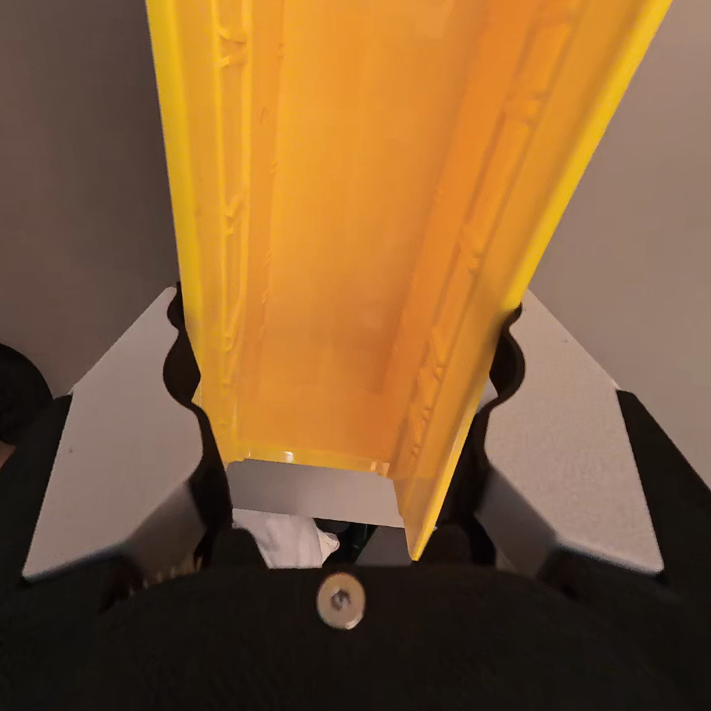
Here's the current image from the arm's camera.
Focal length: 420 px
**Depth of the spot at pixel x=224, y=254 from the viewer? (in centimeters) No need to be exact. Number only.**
14

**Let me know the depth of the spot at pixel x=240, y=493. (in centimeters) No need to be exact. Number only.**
48

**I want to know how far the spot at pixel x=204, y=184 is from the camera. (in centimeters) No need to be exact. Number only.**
11

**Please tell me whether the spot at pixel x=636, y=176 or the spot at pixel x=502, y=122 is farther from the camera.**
spot at pixel x=636, y=176

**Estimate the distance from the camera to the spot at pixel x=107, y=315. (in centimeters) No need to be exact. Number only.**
33

